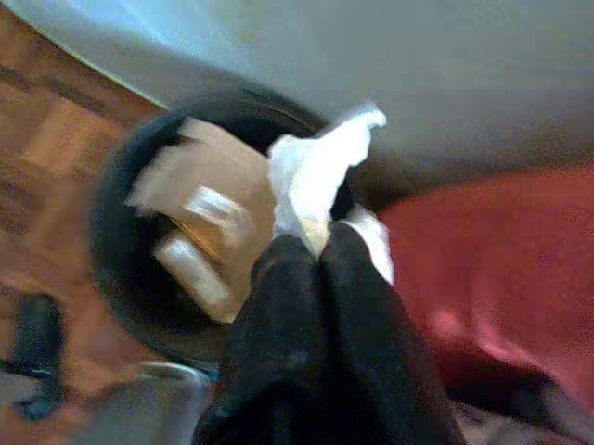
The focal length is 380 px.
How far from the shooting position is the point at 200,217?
19.26 inches

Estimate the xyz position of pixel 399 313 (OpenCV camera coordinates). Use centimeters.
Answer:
(1.7, 1.6, 6.4)

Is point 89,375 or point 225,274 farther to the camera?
point 89,375

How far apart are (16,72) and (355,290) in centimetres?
80.7

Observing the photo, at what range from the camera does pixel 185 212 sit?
488 mm

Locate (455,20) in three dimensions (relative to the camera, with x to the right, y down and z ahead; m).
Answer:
(0.086, -0.109, 0.203)

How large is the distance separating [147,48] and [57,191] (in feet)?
1.097

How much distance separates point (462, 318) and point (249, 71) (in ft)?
1.022

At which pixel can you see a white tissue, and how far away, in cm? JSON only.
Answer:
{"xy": [311, 177], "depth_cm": 9.3}

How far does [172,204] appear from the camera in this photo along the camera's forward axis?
0.485 metres

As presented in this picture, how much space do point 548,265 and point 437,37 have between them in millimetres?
142

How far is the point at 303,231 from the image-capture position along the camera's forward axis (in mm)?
83

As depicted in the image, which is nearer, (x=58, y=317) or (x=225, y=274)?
(x=225, y=274)

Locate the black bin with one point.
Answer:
[124,269]

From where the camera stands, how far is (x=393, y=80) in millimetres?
287

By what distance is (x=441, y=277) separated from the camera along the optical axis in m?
0.244

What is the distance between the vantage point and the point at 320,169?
0.315ft

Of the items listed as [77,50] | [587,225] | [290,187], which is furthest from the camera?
[77,50]

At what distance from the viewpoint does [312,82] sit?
13.95 inches
